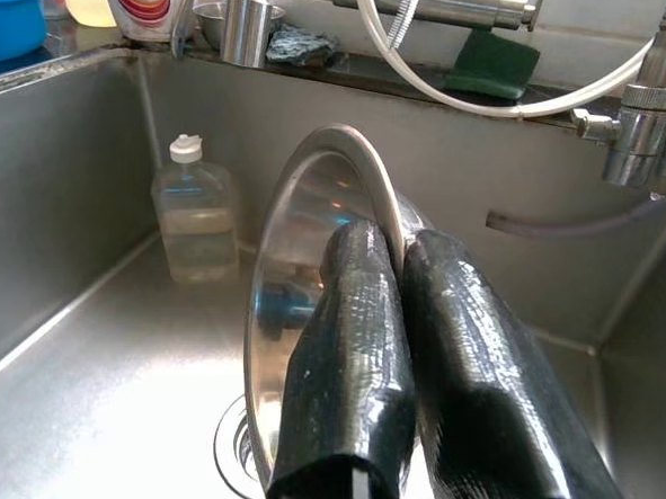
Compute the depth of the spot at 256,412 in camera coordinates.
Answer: 0.180 m
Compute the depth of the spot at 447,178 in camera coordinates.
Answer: 0.414 m
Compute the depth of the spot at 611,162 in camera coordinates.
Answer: 0.244 m
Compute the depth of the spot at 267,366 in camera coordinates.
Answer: 0.188 m
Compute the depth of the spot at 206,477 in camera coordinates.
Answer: 0.350 m
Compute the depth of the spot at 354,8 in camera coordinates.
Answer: 0.375 m
